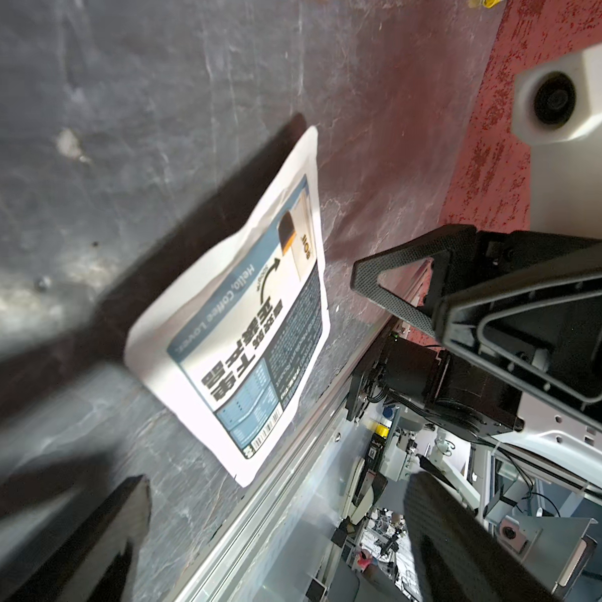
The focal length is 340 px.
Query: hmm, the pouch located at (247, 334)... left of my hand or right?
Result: Left.
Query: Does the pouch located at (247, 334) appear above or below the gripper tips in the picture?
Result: Above.
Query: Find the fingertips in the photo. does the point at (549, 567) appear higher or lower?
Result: Lower.
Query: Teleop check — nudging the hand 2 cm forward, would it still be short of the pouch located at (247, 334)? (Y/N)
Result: Y.
